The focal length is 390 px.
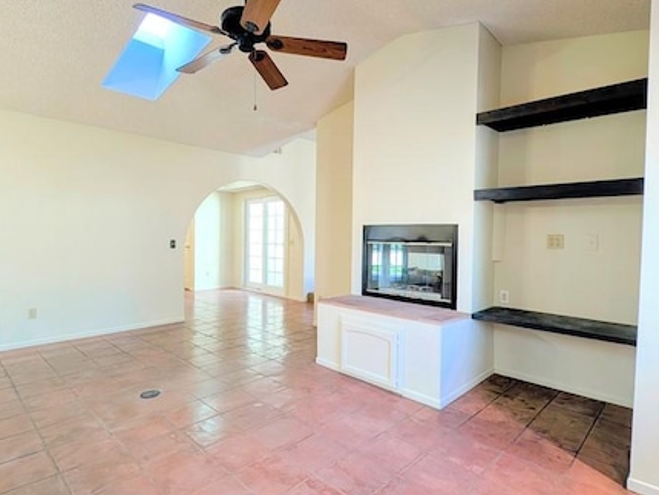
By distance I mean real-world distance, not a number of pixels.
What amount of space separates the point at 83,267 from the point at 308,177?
404 centimetres

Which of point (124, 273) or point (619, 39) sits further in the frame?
point (124, 273)

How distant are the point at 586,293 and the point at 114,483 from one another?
3450 mm

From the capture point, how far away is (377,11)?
2.95 meters

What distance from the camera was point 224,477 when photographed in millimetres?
2057

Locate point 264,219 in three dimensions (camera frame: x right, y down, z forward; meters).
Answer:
(-1.45, -0.61, 8.49)

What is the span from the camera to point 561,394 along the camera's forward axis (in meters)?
3.15

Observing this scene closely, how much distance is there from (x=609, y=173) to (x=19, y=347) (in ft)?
19.5

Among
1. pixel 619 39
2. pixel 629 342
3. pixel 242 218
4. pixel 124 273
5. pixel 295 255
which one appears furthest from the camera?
pixel 242 218

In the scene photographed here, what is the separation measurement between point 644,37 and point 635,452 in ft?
9.20

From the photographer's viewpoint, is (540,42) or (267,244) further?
(267,244)

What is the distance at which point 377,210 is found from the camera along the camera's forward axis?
3.70 metres

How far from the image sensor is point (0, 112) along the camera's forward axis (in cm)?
410

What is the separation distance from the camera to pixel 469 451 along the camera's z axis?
2322mm

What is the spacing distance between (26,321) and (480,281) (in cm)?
484

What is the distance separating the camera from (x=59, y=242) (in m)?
4.52

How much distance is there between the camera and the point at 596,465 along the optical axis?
219 cm

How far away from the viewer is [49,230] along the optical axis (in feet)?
14.6

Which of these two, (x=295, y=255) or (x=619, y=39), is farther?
(x=295, y=255)

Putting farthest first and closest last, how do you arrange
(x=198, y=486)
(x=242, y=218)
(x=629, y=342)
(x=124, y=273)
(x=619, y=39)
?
(x=242, y=218) → (x=124, y=273) → (x=619, y=39) → (x=629, y=342) → (x=198, y=486)

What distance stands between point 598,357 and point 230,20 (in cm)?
359

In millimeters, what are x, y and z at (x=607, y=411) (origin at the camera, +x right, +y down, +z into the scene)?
(2041, 1207, 2853)

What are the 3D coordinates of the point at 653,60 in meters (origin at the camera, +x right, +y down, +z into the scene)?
(1.60, -0.92, 1.92)
